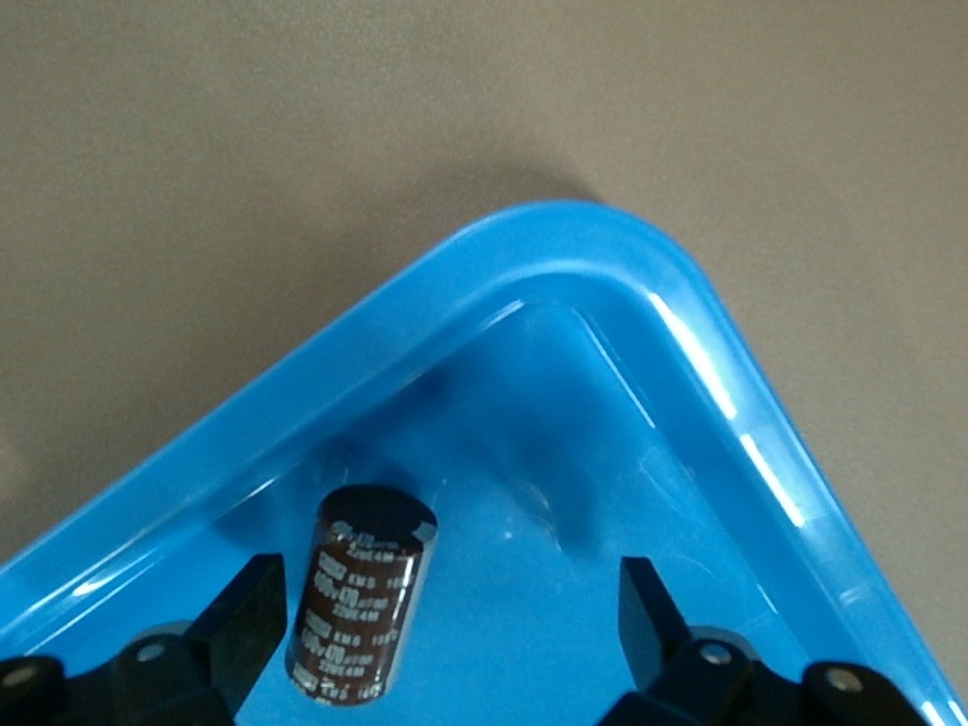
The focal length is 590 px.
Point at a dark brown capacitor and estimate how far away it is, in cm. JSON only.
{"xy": [363, 590], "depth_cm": 13.2}
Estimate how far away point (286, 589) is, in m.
0.163
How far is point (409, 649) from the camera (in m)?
0.171
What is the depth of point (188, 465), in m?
0.123
